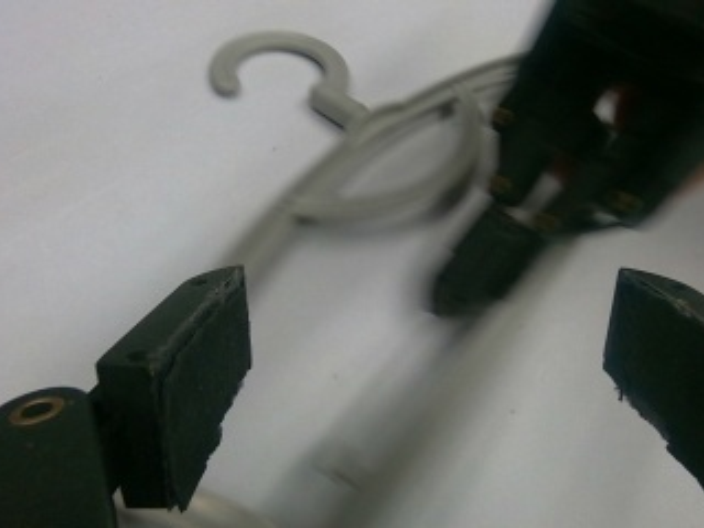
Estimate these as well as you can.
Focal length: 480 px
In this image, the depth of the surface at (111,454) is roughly 6.7 cm.
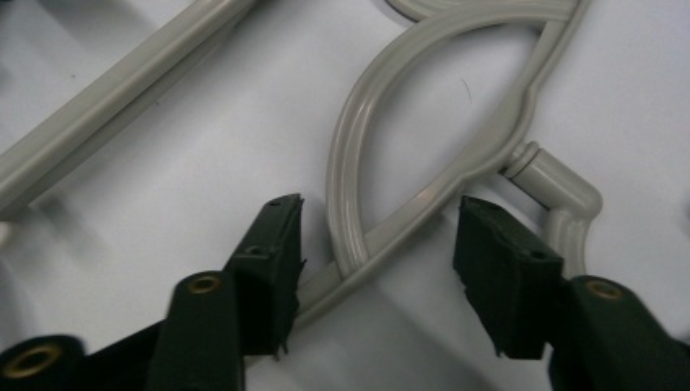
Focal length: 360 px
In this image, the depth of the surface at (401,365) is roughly 9.9 cm.
